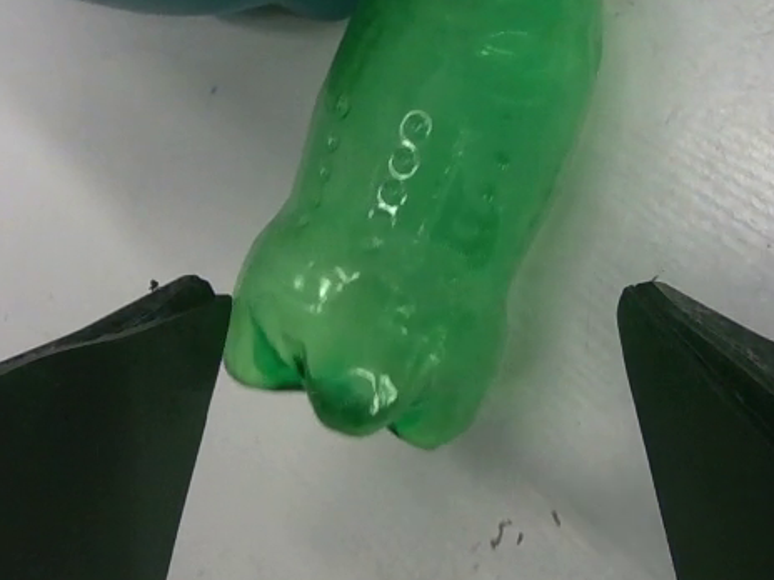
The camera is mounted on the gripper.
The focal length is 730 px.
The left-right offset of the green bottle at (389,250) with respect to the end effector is 0.6 centimeters left.
